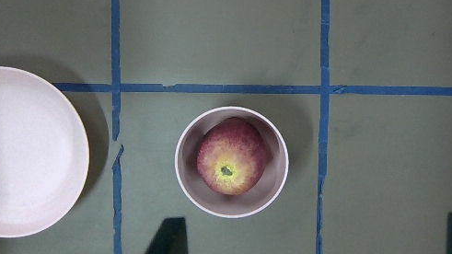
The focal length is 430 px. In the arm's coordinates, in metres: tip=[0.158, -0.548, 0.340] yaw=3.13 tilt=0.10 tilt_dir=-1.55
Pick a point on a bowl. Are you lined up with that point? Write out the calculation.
Bowl: pixel (263, 194)
Spot straight below the gripper: (297, 118)
Error right in the picture ≈ -0.040 m
Error up in the picture ≈ -0.080 m
Picture right, in the arm's axes = (cos(yaw), sin(yaw)) = (cos(3.13), sin(3.13)) = (-1.000, 0.012)
Picture up, in the arm's axes = (-sin(yaw), cos(yaw)) = (-0.012, -1.000)
Move = error right × picture right + error up × picture up = -0.040 × (-1.000, 0.012) + (-0.080) × (-0.012, -1.000) = (0.041, 0.080) m
Target = tip + move = (0.158, -0.548) + (0.041, 0.080) = (0.199, -0.468) m
Distance to move = √(0.041² + 0.080²) = 0.090 m
Lined up (within 0.02 m)? 0.090 ≥ 0.02, so no
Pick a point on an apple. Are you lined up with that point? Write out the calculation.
Apple: pixel (231, 156)
Spot straight below the gripper: (297, 118)
Error right in the picture ≈ -0.069 m
Error up in the picture ≈ -0.029 m
Picture right, in the arm's axes = (cos(yaw), sin(yaw)) = (cos(3.13), sin(3.13)) = (-1.000, 0.012)
Picture up, in the arm's axes = (-sin(yaw), cos(yaw)) = (-0.012, -1.000)
Move = error right × picture right + error up × picture up = -0.069 × (-1.000, 0.012) + (-0.029) × (-0.012, -1.000) = (0.069, 0.028) m
Target = tip + move = (0.158, -0.548) + (0.069, 0.028) = (0.227, -0.520) m
Distance to move = √(0.069² + 0.028²) = 0.074 m
Lined up (within 0.02 m)? 0.074 ≥ 0.02, so no
